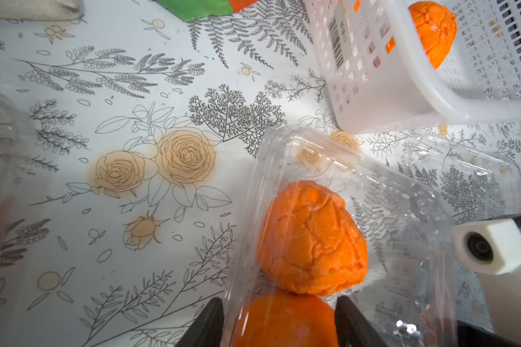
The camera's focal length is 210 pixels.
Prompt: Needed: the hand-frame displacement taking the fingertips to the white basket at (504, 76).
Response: Right by 31.7 cm, up by 8.3 cm, forward by 26.4 cm

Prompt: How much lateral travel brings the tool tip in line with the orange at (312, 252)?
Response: Right by 2.0 cm

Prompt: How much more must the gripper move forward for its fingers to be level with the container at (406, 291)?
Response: 7.4 cm

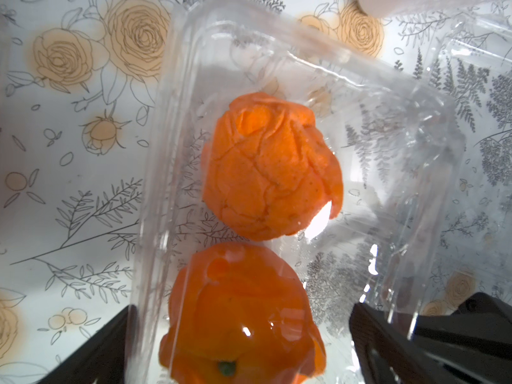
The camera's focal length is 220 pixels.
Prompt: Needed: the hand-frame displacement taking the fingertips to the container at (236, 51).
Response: Left by 0.4 cm, up by 10.0 cm, forward by 9.3 cm

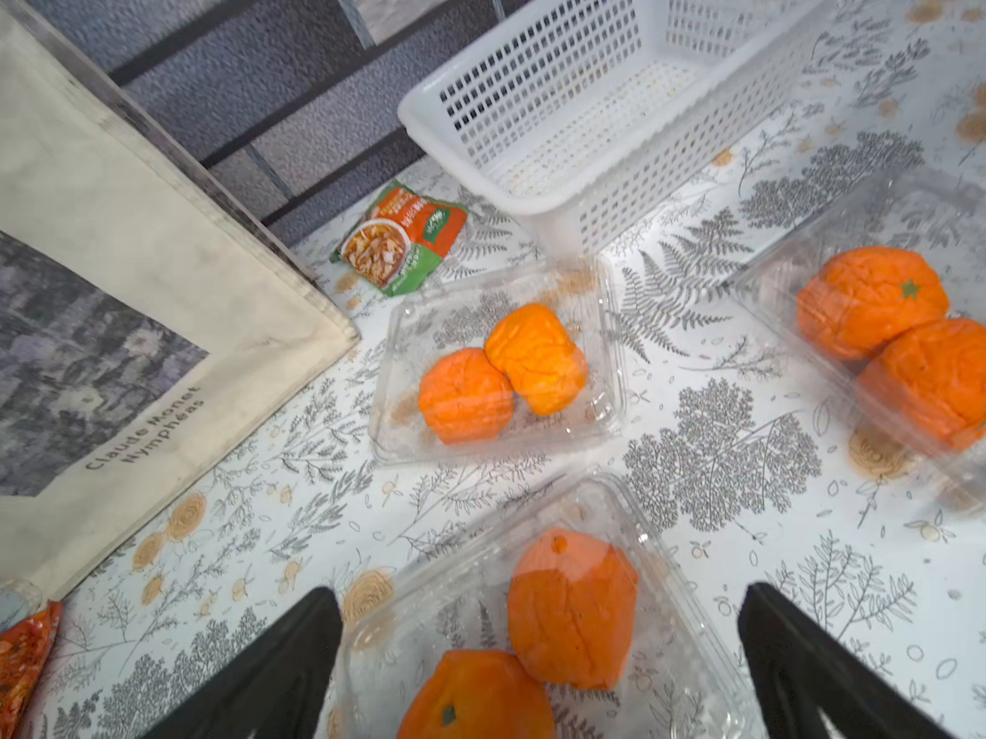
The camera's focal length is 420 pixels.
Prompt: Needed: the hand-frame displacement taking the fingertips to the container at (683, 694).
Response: Right by 7.5 cm, down by 14.6 cm, forward by 5.5 cm

